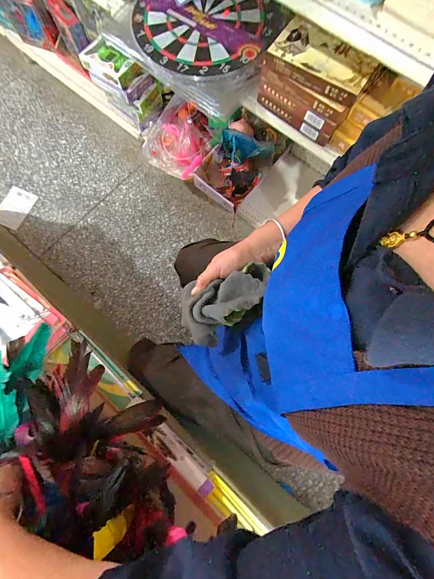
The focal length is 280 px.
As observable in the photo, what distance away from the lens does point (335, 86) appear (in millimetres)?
536

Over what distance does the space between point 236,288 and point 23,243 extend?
1150mm

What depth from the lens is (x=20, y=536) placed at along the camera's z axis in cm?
25.1

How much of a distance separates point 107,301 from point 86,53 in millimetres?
910

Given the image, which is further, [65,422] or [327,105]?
[327,105]

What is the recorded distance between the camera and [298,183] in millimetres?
1129

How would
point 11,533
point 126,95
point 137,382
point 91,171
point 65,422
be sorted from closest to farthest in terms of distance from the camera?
point 11,533
point 65,422
point 137,382
point 126,95
point 91,171

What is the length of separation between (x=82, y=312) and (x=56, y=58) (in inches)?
44.56

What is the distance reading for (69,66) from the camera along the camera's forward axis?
1235 millimetres

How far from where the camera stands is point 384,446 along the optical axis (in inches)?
6.24

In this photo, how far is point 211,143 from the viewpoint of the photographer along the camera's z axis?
1.093 metres

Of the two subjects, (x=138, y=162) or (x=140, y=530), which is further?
(x=138, y=162)

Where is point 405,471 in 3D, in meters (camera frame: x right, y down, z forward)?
(0.096, 0.092, 0.142)

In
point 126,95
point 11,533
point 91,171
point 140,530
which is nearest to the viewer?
point 11,533

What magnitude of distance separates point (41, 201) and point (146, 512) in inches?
51.80

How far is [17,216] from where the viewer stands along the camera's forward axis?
121.4 cm

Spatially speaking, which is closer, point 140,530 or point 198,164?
point 140,530

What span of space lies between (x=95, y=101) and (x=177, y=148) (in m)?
0.482

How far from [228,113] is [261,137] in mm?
370

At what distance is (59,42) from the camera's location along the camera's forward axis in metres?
1.219

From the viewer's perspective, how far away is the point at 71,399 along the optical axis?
0.327 metres

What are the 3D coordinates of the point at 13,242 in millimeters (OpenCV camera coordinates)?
(-831, -191, 1143)

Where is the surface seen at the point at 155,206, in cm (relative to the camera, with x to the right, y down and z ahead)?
(-27.8, -37.5, 127.3)
